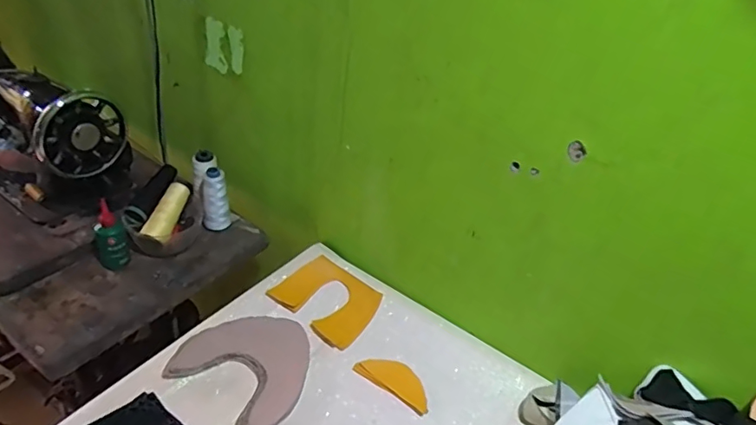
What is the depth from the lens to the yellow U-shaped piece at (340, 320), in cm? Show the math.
Edge pixels: (295, 271), (366, 327)
True size across the view ≈ 13.9 cm
Apparent size = sqrt((366 - 295)^2 + (327 - 271)^2) = 90 px
Focal length ≈ 540 px
Depth = focal length * true size / apparent size = 540 * 13.9 / 90 = 83.4 cm
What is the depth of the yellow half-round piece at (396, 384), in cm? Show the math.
Edge pixels: (355, 363), (427, 412)
True size across the view ≈ 11.8 cm
Apparent size = sqrt((427 - 355)^2 + (412 - 363)^2) = 87 px
Depth = focal length * true size / apparent size = 540 * 11.8 / 87 = 73.2 cm
